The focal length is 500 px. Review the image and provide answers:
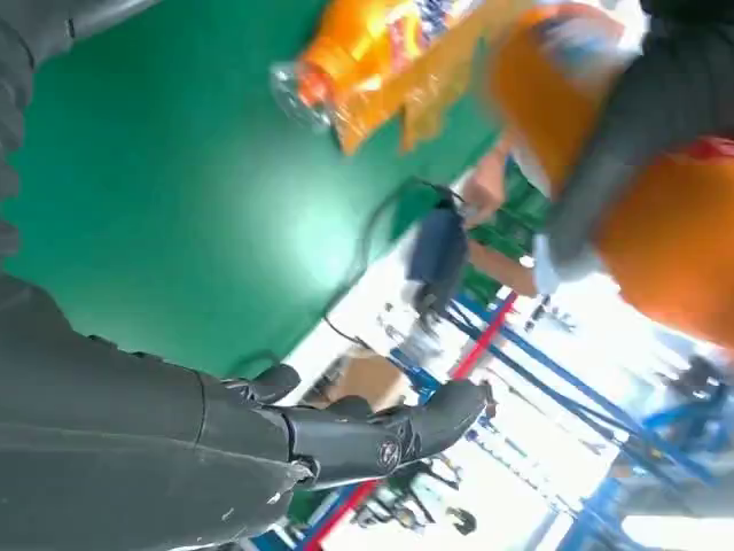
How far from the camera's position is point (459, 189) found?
0.93 m

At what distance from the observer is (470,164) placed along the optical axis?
35.64 inches

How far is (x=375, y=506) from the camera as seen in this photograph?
3721 mm

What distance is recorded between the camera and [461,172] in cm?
89.5

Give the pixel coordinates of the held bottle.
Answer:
(721, 241)
